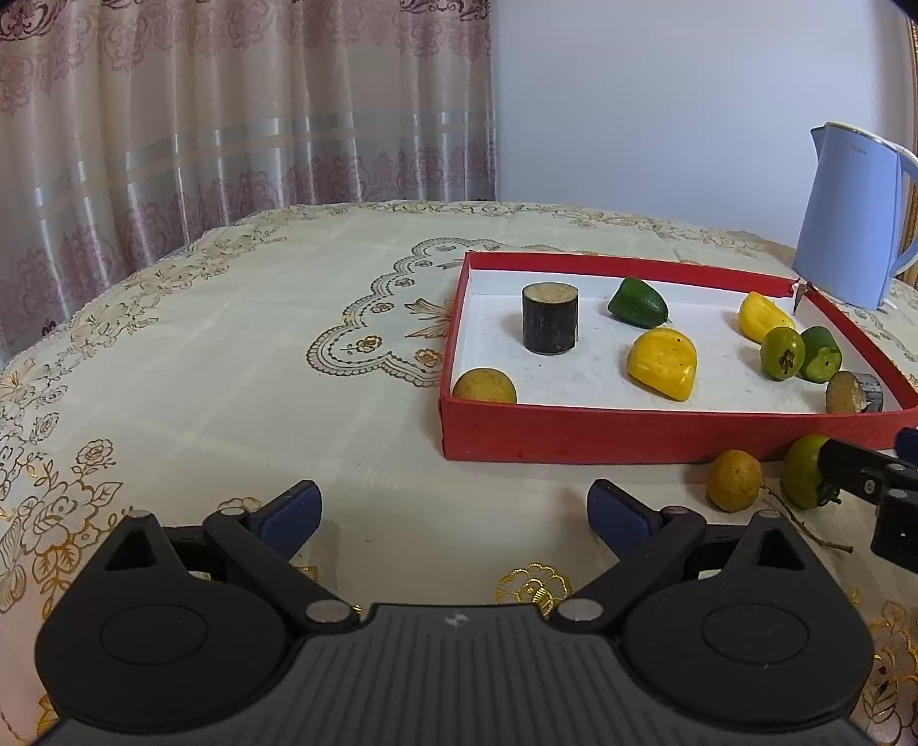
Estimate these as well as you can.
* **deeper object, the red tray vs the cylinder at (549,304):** The cylinder
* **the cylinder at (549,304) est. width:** 32 millimetres
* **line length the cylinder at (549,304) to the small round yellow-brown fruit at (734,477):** 135 millimetres
